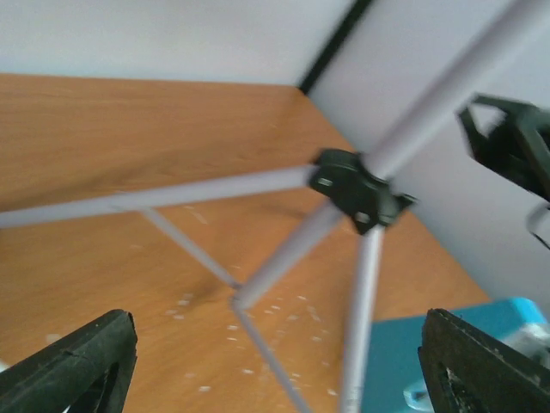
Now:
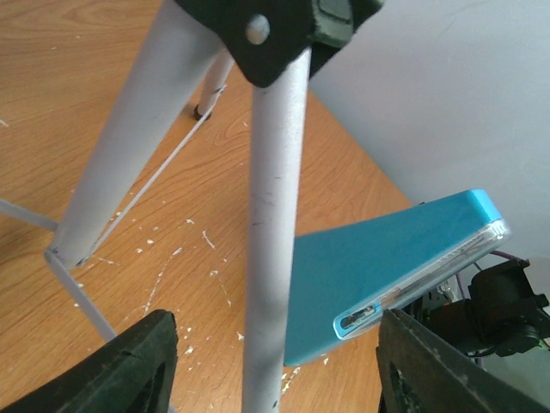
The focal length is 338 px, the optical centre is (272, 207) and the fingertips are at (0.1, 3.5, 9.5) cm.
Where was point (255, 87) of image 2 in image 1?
[357, 234]
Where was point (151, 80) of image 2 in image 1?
[312, 225]
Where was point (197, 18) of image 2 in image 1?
[339, 207]
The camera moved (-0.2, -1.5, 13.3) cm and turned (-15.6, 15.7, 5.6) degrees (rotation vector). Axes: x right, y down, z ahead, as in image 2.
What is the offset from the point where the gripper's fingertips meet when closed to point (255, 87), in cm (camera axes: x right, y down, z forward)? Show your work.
Same point in image 1: (357, 234)
Lens distortion: small
With the camera's turn undone = (357, 234) rotated by (15.6, -15.7, -5.6) degrees = (261, 137)
Disparity in y = 137 − 87 = 50 px
Pixels from centre = 137 − 207 = -70 px
Depth = (focal length × move down − pixels from centre × move ahead) ÷ disparity = (338 × (-1.5) − (-70) × 13.3) ÷ 50 = (-507 − (-931)) ÷ 50 = 424 ÷ 50 = 8.5 cm
Right of the camera = (x − centre x) × depth ÷ focal length = (255 − 272) × 8.5 ÷ 338 = -0.4 cm
Down from the camera = (y − centre y) × depth ÷ focal length = (87 − 207) × 8.5 ÷ 338 = -3.0 cm
From the fingertips = (right, down, depth) − fingertips = (-0.4, -3.0, 8.5) − (0.1, 3.5, 9.5) = (-0.5, -6.5, -1.0) cm
If I closed now, would that point be between the fingertips? no
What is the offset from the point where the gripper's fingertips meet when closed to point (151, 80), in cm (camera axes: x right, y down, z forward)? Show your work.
Same point in image 1: (312, 225)
Lens distortion: small
With the camera's turn undone = (312, 225) rotated by (15.6, -15.7, -5.6) degrees = (215, 132)
Disparity in x = 215 − 151 = 64 px
Pixels from centre = 215 − 272 = -57 px
Depth = (focal length × move right − pixels from centre × move ahead) ÷ disparity = (338 × (-0.2) − (-57) × 13.3) ÷ 64 = (-67.6 − (-758.1)) ÷ 64 = 690.5 ÷ 64 = 10.8 cm
Right of the camera = (x − centre x) × depth ÷ focal length = (151 − 272) × 10.8 ÷ 338 = -3.9 cm
Down from the camera = (y − centre y) × depth ÷ focal length = (80 − 207) × 10.8 ÷ 338 = -4.1 cm
From the fingertips = (right, down, depth) − fingertips = (-3.9, -4.1, 10.8) − (0.1, 3.5, 9.5) = (-4.0, -7.6, 1.3) cm
If I closed now, would that point be between the fingertips? no
